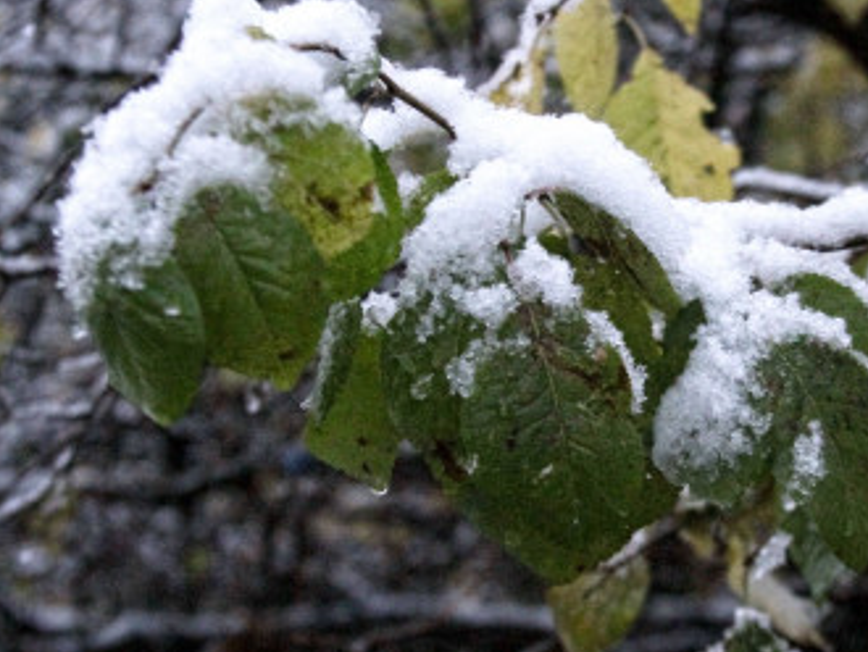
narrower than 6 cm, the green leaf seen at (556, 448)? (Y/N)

Y

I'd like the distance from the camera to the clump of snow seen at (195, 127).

~34.3 cm

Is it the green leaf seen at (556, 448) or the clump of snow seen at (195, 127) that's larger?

the clump of snow

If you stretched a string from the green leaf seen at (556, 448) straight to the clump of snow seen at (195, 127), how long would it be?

~11.0 cm

